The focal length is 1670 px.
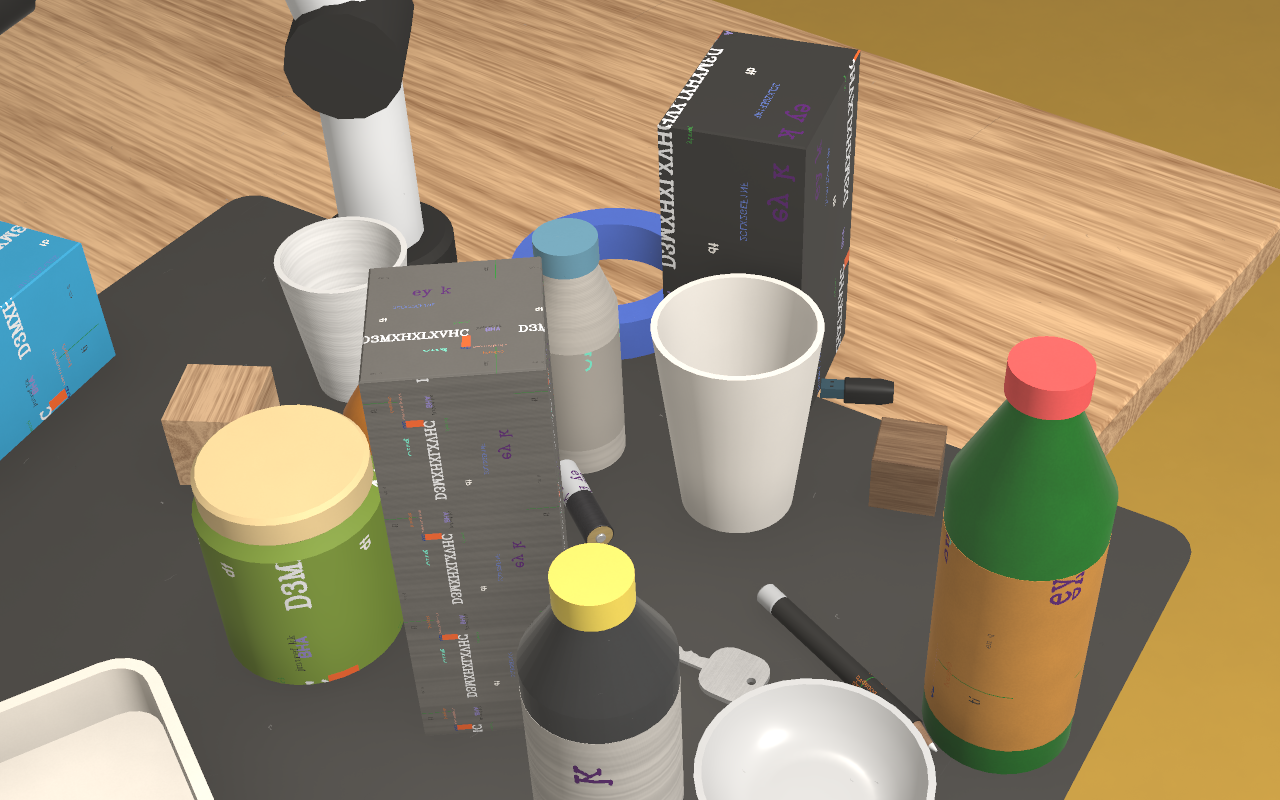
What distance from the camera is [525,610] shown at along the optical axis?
652mm

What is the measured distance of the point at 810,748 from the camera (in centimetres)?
68.1

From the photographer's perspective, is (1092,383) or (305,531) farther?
(305,531)

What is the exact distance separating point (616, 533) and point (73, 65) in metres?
0.607

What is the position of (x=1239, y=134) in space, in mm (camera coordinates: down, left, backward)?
(-350, -791, -2199)

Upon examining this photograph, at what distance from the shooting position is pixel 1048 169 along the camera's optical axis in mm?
1010

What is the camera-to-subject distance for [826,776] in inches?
26.39

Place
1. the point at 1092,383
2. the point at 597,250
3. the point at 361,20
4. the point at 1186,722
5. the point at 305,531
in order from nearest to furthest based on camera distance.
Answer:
the point at 1092,383 → the point at 305,531 → the point at 597,250 → the point at 361,20 → the point at 1186,722

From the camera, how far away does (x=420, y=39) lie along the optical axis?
1165 mm

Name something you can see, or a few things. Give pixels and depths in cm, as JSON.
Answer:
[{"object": "jar", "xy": [296, 544], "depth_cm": 66.7}]

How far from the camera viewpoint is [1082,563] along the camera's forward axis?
599 mm

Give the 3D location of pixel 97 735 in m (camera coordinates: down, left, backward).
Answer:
(0.141, 0.228, -0.701)

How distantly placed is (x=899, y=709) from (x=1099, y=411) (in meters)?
0.232

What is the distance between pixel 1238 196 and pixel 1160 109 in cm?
134.9

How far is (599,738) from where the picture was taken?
1.927ft

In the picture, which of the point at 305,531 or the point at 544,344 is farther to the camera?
the point at 305,531

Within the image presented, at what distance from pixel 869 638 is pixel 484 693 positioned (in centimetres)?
17.2

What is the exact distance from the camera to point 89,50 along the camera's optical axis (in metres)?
1.170
